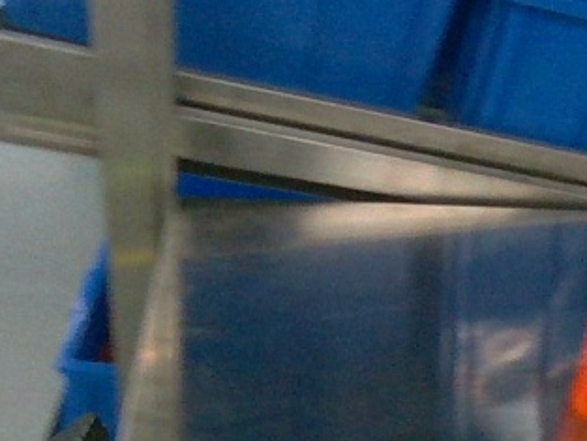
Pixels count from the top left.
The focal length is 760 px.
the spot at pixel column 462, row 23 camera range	0.87 m
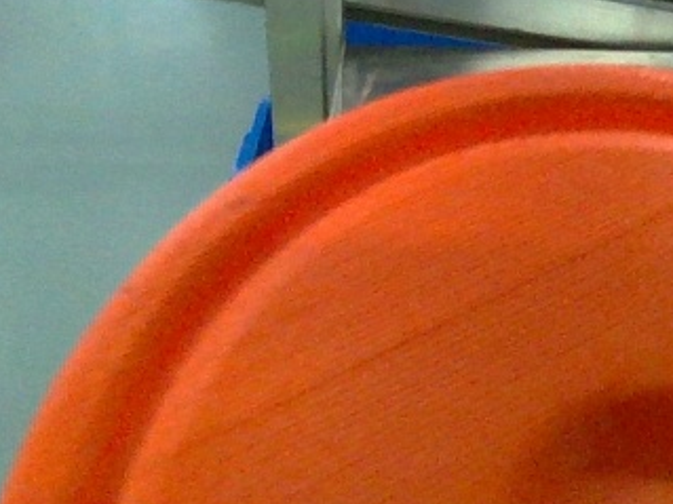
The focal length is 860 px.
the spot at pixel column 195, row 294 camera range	0.09 m
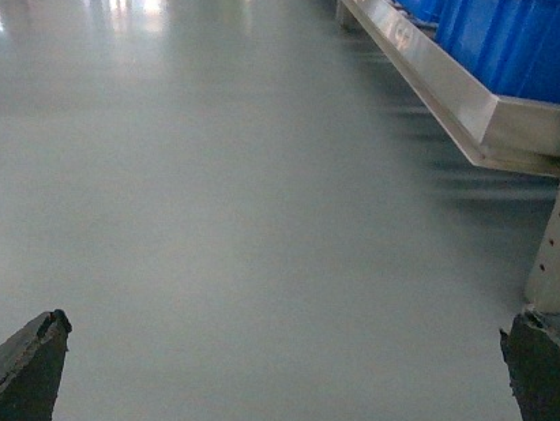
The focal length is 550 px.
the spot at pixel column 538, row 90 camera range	0.84 m
